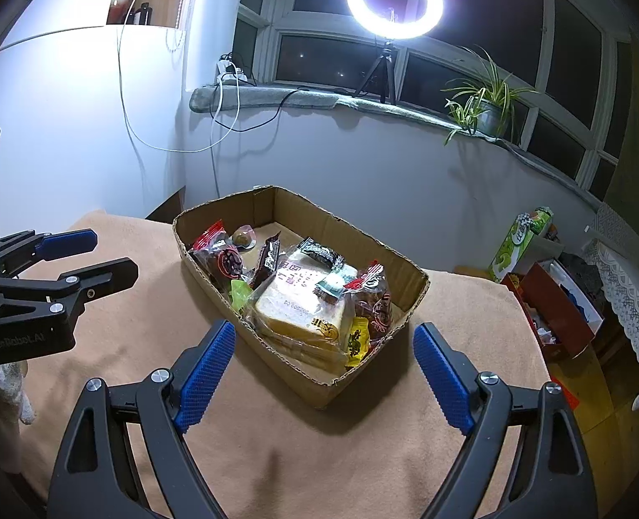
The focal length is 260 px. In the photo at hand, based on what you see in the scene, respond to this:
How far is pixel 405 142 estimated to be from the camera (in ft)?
1.974

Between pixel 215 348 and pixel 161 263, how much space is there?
26.1cm

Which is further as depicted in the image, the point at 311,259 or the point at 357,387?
the point at 311,259

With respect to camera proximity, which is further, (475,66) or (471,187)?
(475,66)

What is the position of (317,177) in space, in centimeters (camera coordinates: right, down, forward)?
(-0.7, -22.9, 69.4)

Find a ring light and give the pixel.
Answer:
(393, 16)

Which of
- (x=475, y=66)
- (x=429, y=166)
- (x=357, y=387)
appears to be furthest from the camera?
(x=475, y=66)

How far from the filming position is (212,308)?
0.258 m

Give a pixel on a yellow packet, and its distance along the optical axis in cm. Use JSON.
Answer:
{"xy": [356, 339], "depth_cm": 21.5}

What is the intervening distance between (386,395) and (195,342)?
0.620 feet

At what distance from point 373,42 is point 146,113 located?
3.780ft

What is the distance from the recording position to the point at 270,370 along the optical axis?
8.51 inches

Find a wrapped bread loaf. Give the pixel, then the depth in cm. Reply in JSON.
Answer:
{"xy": [303, 308], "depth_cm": 22.7}

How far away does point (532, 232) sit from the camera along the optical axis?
586 mm

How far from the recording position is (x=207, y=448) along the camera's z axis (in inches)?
5.78

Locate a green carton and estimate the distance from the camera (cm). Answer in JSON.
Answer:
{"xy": [519, 241], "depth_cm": 64.5}

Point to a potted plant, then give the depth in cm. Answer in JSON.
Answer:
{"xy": [485, 103], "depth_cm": 46.7}

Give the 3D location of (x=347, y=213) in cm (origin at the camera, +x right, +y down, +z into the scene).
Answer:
(8.1, -13.7, 74.7)

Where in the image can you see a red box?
[558,300]

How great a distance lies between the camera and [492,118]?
1.574 feet

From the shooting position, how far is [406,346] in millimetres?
254

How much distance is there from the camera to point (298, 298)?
23.2 cm

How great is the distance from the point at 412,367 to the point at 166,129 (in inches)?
30.75
